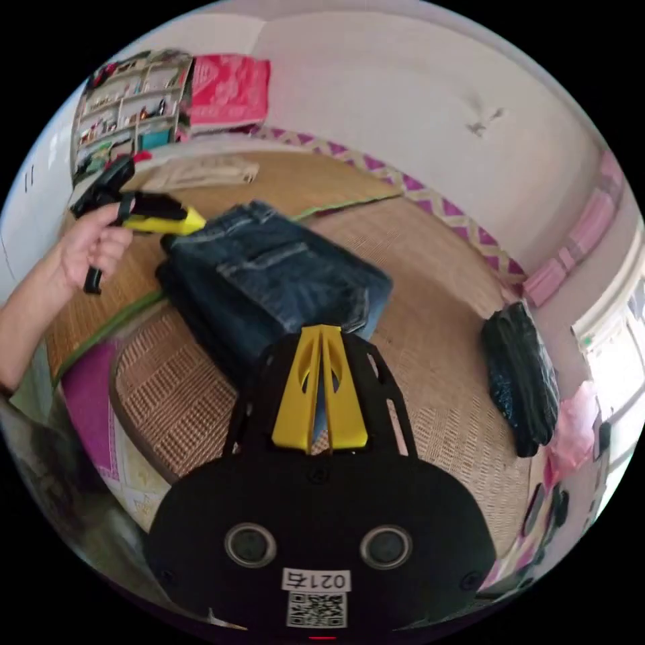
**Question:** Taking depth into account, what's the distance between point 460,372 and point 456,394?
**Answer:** 3.7 inches

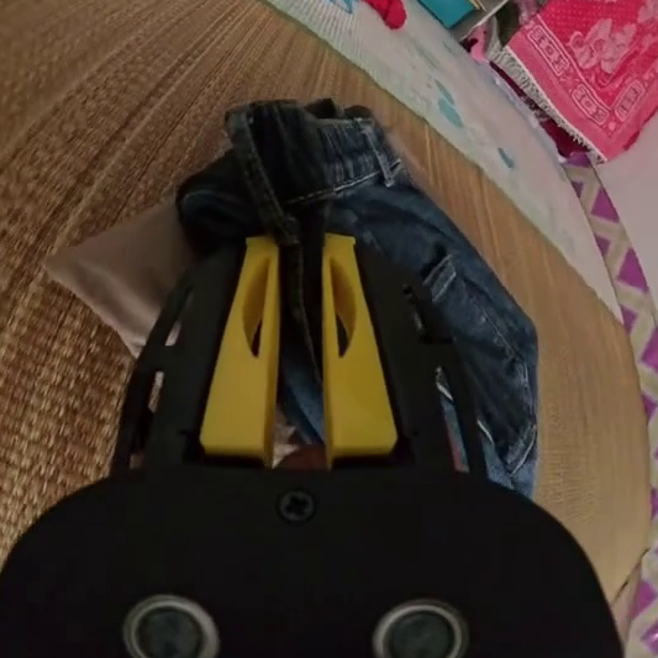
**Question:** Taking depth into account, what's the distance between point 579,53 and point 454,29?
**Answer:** 36.2 inches

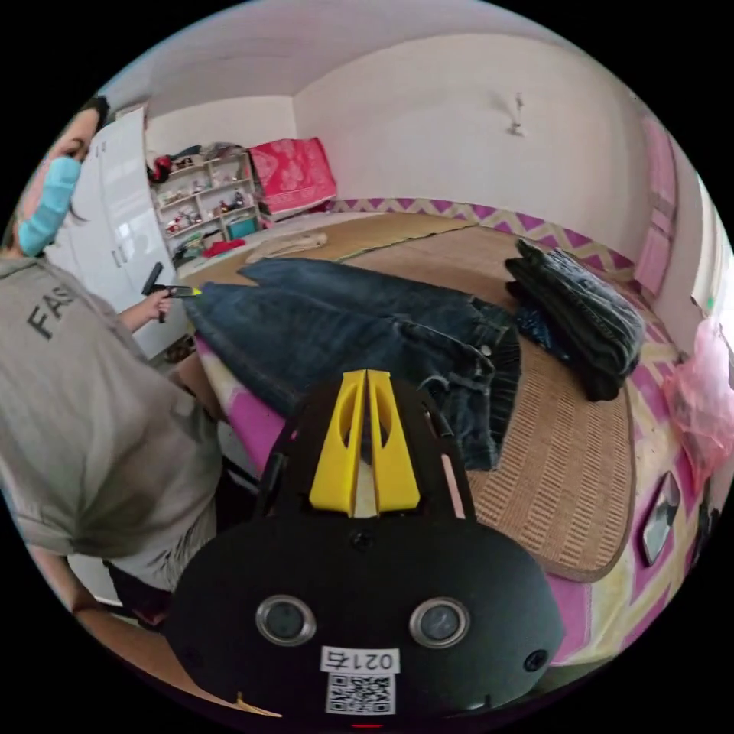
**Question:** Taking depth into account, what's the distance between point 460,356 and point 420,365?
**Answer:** 3.5 inches

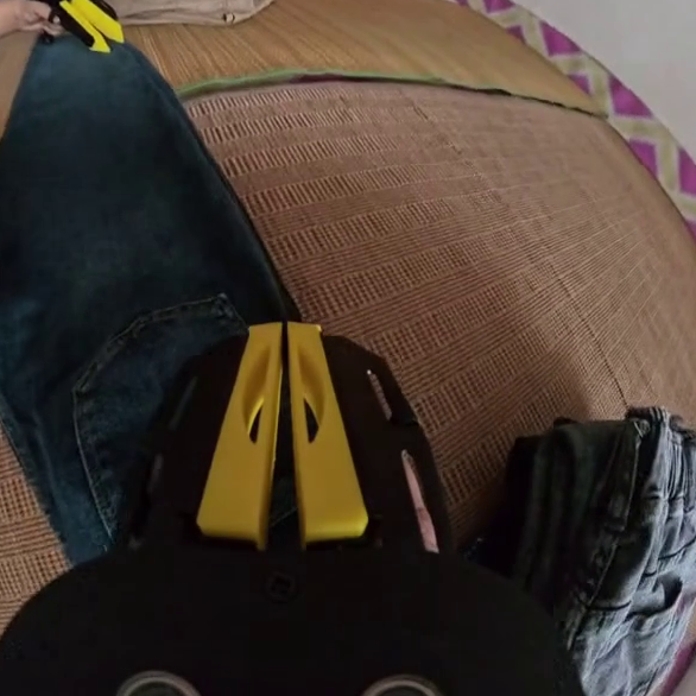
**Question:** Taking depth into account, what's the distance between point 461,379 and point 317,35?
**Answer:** 40.3 inches

